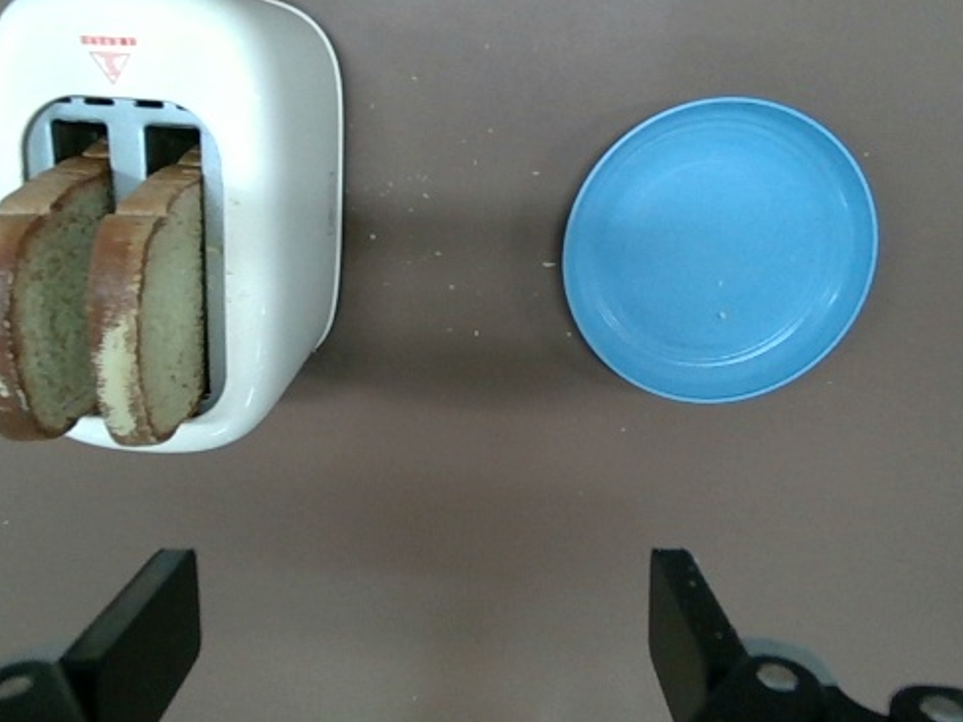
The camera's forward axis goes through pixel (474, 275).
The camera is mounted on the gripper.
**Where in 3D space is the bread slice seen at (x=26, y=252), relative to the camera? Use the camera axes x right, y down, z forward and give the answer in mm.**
(-168, -9, 285)

